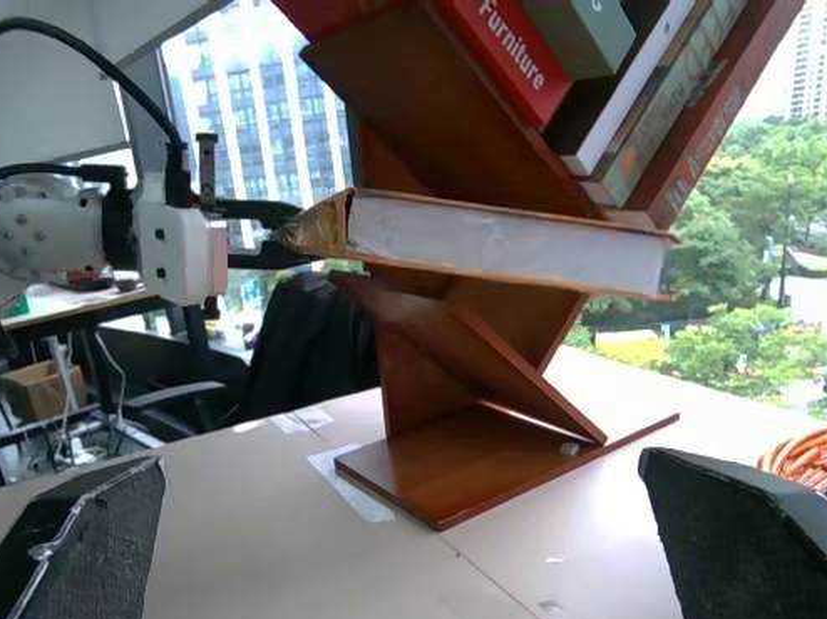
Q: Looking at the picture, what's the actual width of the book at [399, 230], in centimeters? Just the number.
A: 3.7
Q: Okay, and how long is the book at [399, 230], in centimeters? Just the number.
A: 21.0
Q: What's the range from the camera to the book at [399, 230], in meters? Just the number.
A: 0.343
